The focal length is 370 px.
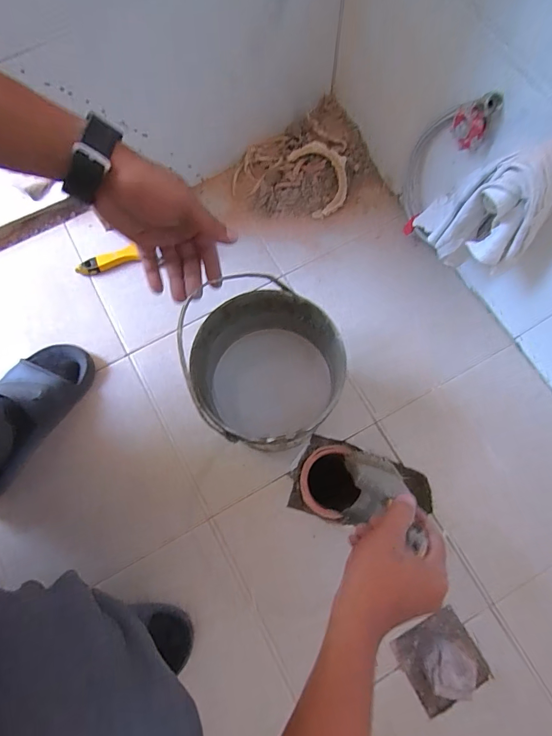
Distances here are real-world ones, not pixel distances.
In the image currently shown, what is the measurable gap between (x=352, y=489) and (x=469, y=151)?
1.749 ft

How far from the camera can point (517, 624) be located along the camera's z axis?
516mm

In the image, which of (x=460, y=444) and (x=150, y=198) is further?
(x=460, y=444)

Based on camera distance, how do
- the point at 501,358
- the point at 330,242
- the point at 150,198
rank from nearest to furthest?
the point at 150,198
the point at 501,358
the point at 330,242

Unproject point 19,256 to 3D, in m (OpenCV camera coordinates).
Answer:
(-0.487, -0.210, 0.731)

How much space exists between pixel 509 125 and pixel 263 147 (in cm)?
43.1

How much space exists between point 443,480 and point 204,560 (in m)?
0.383

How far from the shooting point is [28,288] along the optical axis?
0.704m

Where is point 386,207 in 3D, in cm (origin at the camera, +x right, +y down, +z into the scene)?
(20.8, -30.0, 71.2)

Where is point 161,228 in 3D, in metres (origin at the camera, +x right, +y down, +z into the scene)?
(-0.110, -0.133, 0.367)

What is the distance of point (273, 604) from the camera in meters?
0.526

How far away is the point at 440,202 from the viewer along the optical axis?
1.887 ft

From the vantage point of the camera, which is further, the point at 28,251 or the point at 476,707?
the point at 28,251

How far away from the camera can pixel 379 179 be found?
2.362 ft

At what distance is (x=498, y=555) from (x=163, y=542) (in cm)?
50.0

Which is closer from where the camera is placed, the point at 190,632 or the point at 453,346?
the point at 190,632

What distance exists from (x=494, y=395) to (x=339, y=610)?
45.8cm

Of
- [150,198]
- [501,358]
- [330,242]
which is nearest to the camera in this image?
[150,198]

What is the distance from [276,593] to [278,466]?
0.179m

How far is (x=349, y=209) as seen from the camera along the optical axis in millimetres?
713

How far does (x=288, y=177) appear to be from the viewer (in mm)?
715

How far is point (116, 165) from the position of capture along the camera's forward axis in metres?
0.313

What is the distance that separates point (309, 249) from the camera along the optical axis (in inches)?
27.12
